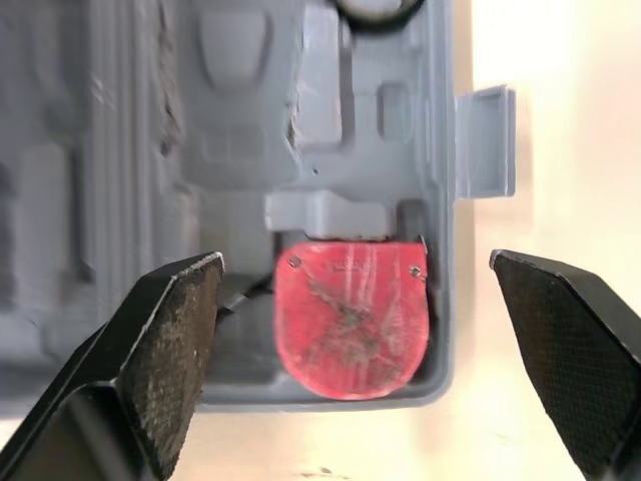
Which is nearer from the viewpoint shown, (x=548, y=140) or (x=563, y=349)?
(x=563, y=349)

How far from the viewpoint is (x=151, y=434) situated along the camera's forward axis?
0.201 ft

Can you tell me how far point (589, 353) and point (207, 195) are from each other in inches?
5.12

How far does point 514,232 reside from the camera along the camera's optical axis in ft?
0.516

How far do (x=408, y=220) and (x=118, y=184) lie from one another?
0.110 meters

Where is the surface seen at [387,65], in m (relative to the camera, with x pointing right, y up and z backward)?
(0.025, 0.066, -0.149)

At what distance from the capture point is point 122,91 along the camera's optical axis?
0.462ft

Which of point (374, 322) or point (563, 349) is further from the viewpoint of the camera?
point (374, 322)

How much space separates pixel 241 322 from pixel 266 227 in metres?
0.038

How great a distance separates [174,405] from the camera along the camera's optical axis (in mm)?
69

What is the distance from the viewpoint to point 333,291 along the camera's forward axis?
13.9 centimetres

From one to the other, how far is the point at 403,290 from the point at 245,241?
63mm

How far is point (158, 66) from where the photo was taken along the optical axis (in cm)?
14.4

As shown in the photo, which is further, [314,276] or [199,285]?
[314,276]

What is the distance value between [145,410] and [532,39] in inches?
7.13

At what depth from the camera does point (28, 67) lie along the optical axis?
147mm

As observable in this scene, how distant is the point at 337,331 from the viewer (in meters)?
0.136

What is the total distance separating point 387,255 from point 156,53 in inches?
4.41

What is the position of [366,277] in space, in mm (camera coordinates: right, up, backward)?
(16, -13, -140)

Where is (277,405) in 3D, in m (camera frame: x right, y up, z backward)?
(-0.016, -0.063, -0.149)

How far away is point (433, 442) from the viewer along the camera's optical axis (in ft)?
0.510
